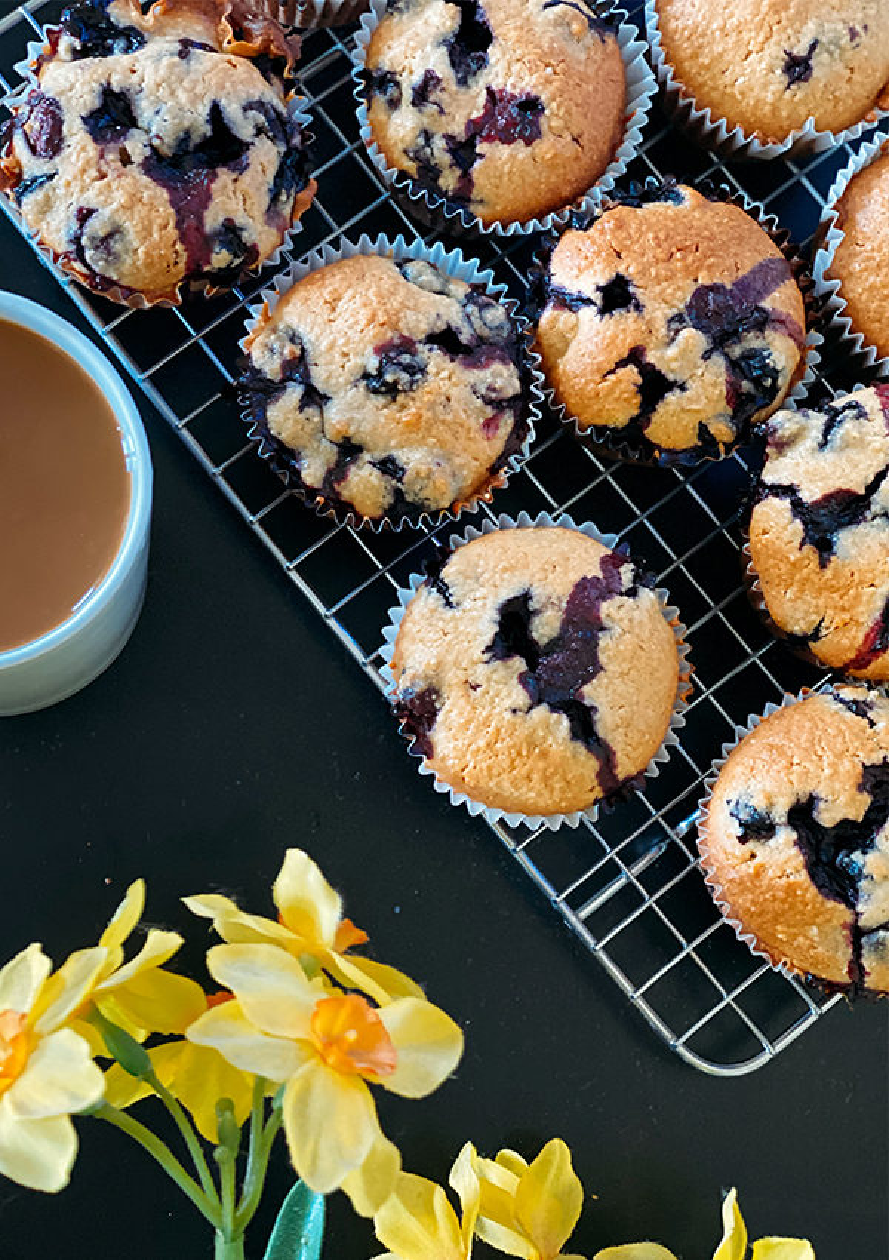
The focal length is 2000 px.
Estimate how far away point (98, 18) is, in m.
0.507
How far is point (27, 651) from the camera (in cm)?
47.3
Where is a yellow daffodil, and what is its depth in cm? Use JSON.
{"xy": [326, 1063], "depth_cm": 36.4}
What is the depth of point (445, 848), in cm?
54.7
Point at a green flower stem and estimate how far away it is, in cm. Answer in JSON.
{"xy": [162, 1159], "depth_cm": 37.8}
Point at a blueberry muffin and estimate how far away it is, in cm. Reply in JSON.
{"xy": [535, 672], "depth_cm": 50.8}
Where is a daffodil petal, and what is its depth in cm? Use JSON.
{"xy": [328, 1125], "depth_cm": 35.9}
